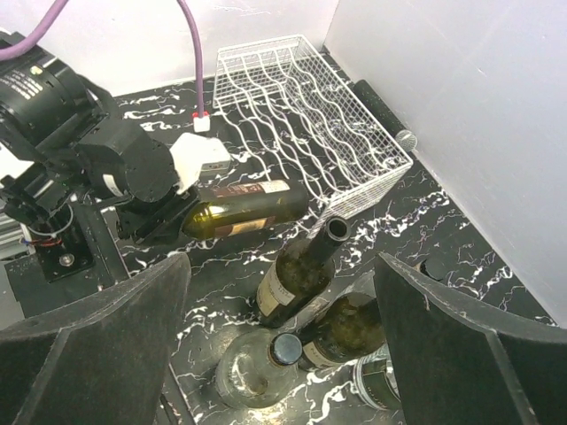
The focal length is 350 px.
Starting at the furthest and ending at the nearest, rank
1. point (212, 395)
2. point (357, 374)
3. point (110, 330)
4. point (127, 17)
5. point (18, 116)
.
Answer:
point (127, 17), point (357, 374), point (212, 395), point (18, 116), point (110, 330)

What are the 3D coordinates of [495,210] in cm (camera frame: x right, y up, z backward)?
(46.8, 1.3, -76.1)

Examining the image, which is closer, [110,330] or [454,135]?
[110,330]

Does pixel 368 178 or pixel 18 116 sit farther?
pixel 368 178

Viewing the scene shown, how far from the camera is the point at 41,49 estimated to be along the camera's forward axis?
0.294 meters

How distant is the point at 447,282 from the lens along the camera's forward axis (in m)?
0.705

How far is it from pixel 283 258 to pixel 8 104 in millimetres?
299

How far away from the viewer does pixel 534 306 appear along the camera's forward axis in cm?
73.1

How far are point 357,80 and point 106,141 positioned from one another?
82.0cm

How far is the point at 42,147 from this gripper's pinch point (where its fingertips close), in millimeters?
260

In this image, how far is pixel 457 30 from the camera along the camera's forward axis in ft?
2.294

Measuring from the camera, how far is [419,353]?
102 millimetres

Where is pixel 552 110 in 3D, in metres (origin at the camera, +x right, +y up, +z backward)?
(0.482, 0.190, -0.617)

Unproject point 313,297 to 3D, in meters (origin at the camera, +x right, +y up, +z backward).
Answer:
(0.036, -0.102, -0.431)

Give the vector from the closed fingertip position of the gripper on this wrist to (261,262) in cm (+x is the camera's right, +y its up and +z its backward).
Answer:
(-3.8, -6.3, -47.3)

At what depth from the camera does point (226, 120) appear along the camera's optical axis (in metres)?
0.764

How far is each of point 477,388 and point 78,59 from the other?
0.821m

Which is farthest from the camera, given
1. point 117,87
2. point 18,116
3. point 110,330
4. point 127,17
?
point 117,87

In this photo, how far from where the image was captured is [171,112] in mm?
737

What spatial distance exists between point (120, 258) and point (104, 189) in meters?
0.285

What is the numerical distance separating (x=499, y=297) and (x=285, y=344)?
609 mm

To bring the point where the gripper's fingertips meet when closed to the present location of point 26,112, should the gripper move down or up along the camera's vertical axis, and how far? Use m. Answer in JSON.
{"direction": "up", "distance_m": 0.101}

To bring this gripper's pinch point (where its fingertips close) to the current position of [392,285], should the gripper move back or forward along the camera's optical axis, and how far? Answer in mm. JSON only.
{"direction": "back", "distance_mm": 22}

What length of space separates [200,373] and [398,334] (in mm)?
463

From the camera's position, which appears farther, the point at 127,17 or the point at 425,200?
the point at 425,200

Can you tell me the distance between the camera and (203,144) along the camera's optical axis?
15.77 inches

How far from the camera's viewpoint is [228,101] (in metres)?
0.797
